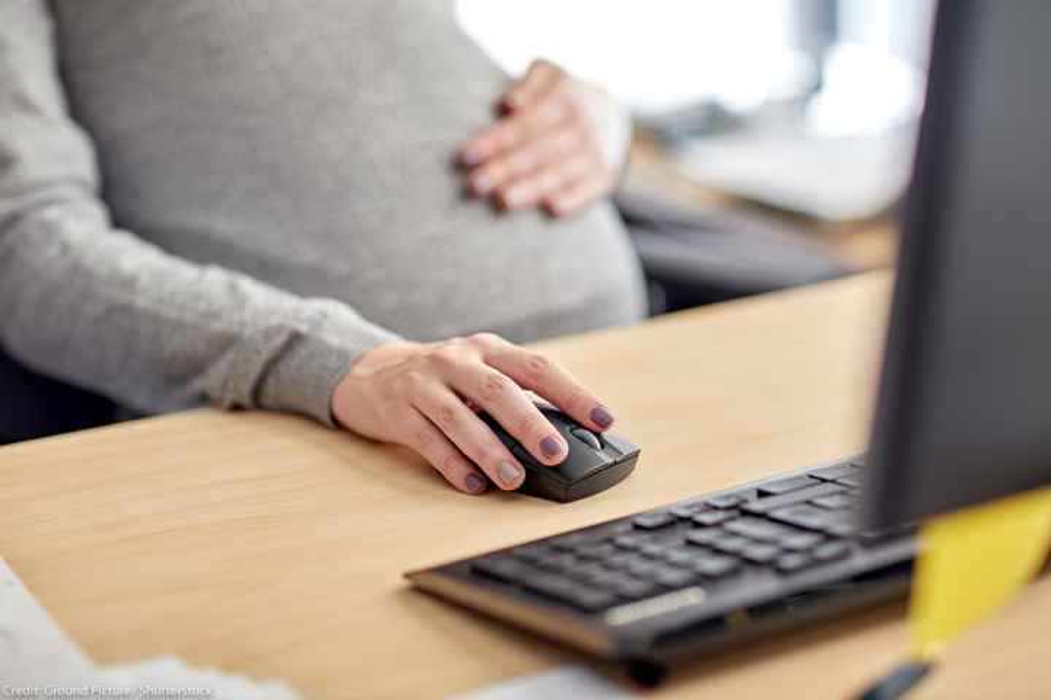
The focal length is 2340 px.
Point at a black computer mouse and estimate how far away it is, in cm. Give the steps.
Position in the image: (580, 463)
Endpoints: (479, 416), (634, 467)
Apparent span = sqrt((634 - 479)**2 + (467 - 416)**2) = 163 px
Physical span ~ 9.6 cm
Distance = focal length * physical span / apparent span = 2340 * 9.6 / 163 = 137.8 cm
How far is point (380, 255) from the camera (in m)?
1.842
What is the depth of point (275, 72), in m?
1.836
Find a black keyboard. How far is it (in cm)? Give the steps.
Position in the image: (694, 568)
Endpoints: (418, 585), (913, 537)
Apparent span = sqrt((913 - 418)**2 + (585 - 537)**2) = 497 px
Physical span ~ 25.4 cm
Distance = focal length * physical span / apparent span = 2340 * 25.4 / 497 = 119.6 cm
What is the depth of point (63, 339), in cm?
167.4
